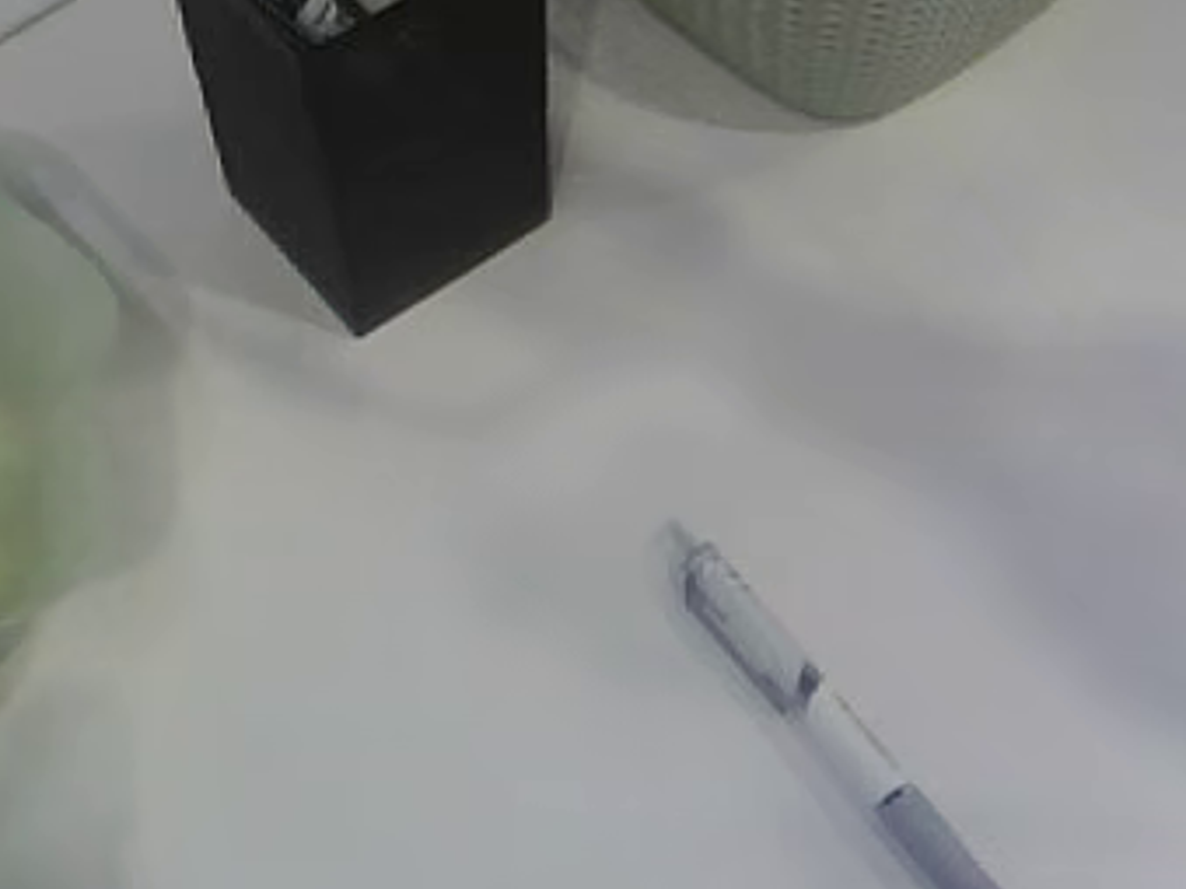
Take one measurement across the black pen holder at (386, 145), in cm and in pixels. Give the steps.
True size ~ 9.7 cm
Edge pixels: (210, 123), (544, 93)
Apparent size = sqrt((544 - 210)**2 + (123 - 93)**2) = 335 px
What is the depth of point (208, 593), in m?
0.471
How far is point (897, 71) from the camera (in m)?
0.503
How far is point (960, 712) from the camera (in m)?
0.443
